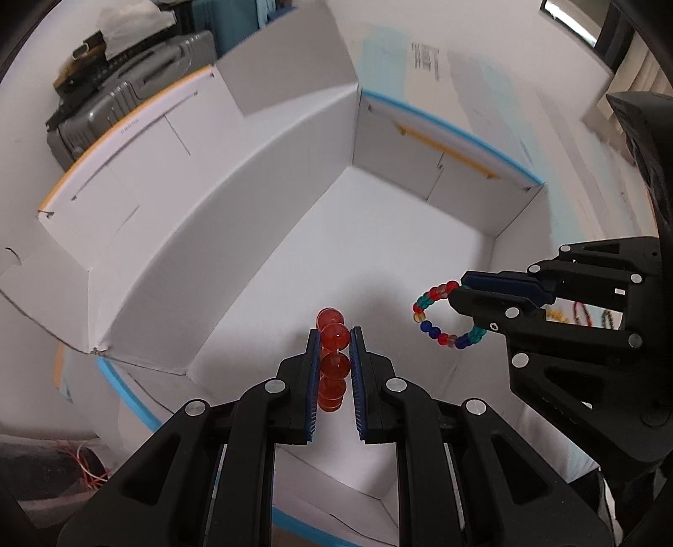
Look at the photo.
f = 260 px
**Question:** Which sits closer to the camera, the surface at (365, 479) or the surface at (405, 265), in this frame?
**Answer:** the surface at (365, 479)

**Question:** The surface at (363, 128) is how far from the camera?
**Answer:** 269 millimetres

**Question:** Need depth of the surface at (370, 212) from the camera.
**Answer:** 296 millimetres

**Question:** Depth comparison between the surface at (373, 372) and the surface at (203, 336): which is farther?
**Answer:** the surface at (203, 336)

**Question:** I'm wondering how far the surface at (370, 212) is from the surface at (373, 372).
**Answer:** 239 millimetres

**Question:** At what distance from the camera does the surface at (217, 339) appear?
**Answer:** 223 millimetres

